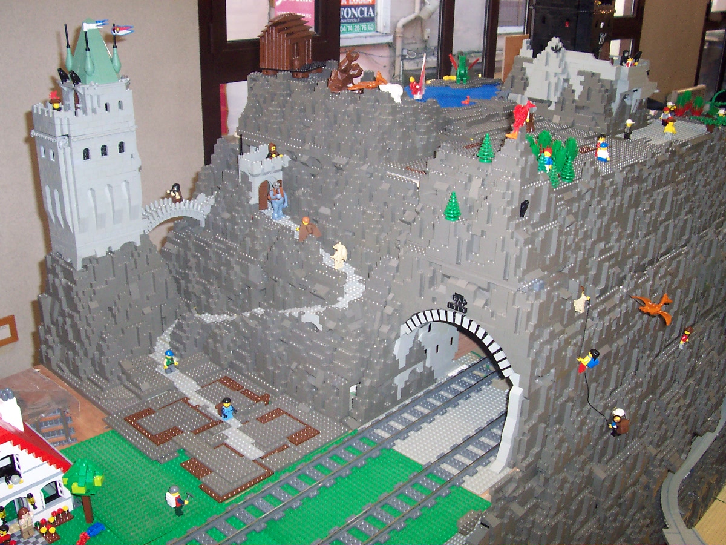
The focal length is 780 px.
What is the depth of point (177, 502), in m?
1.033
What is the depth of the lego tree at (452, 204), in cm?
110.5
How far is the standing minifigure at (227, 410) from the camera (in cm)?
120.1
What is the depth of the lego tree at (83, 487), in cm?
101.9
